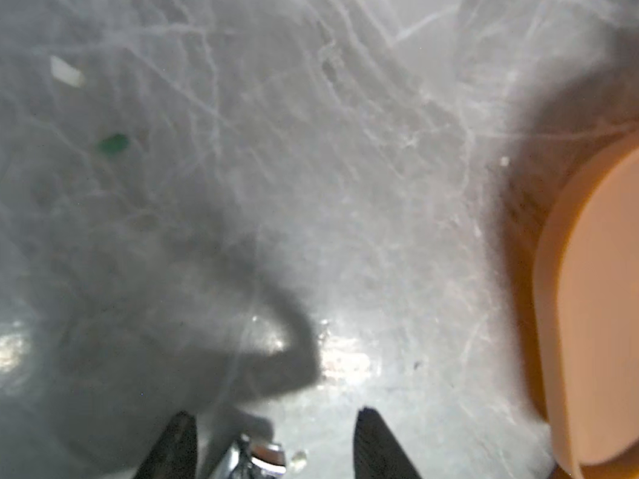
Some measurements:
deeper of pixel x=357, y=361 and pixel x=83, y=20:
Pixel x=357, y=361.
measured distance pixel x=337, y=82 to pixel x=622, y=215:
8 centimetres.
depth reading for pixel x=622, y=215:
11 centimetres.
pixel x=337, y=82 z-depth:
9 centimetres.
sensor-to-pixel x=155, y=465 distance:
8 centimetres.
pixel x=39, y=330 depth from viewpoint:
8 centimetres.
